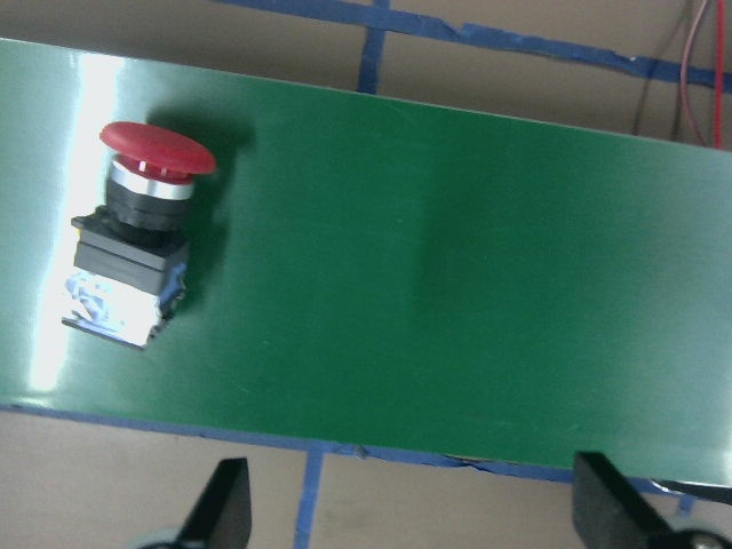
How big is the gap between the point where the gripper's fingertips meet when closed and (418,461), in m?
0.176

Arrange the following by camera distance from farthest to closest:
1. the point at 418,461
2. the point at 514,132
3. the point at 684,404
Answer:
the point at 418,461
the point at 684,404
the point at 514,132

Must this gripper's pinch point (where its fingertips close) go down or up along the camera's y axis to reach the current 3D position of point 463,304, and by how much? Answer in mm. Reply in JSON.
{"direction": "up", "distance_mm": 45}

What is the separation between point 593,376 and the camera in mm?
235

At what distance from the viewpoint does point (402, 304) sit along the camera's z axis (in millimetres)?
225

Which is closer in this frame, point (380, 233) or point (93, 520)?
point (380, 233)

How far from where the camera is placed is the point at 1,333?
0.223m

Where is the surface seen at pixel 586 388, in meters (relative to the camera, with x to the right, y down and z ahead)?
(0.096, 0.050, 0.236)

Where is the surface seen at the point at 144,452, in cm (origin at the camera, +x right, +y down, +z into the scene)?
(-13.5, 10.7, 32.0)

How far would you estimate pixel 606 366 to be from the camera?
0.234m

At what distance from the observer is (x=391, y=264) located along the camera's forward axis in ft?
0.727

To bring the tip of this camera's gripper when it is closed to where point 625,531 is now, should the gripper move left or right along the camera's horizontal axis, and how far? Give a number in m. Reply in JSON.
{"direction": "right", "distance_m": 0.044}

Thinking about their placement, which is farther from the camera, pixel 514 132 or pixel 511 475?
pixel 511 475

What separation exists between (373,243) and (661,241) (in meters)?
0.121

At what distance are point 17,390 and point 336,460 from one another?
17.5cm

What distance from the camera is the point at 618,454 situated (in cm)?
24.2

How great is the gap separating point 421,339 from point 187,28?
0.623 feet

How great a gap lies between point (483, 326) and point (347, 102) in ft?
0.356

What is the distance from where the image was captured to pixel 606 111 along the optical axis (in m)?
0.276

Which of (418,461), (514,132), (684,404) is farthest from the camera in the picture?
(418,461)

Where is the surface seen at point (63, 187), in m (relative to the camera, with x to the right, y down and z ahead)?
(-0.122, -0.035, 0.212)

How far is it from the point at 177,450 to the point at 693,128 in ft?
1.121

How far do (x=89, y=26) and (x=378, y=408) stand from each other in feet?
0.759

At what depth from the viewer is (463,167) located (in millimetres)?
214

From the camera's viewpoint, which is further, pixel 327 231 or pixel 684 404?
pixel 684 404

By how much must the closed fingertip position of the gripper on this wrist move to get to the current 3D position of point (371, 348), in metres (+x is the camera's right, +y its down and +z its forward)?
(-0.011, -0.026, 0.068)

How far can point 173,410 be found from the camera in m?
0.231
